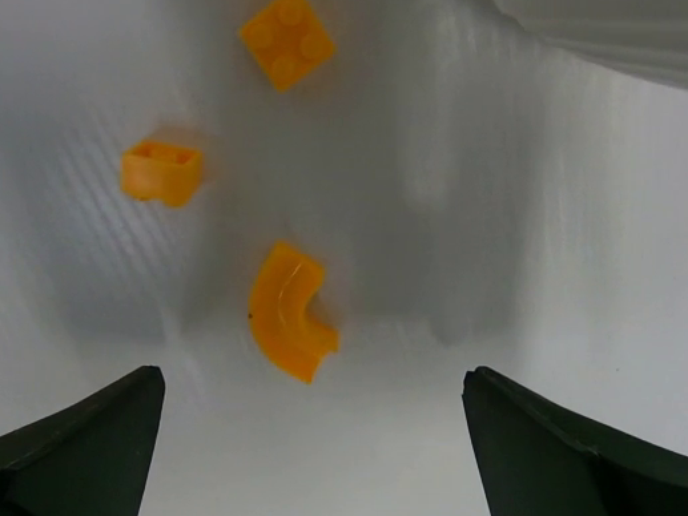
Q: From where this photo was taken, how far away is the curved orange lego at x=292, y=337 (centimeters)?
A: 15.5 centimeters
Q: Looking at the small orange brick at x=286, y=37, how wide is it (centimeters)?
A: 1.6 centimeters
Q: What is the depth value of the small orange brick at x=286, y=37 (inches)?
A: 4.5 inches
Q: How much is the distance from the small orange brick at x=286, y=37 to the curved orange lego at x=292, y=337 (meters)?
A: 0.079 meters
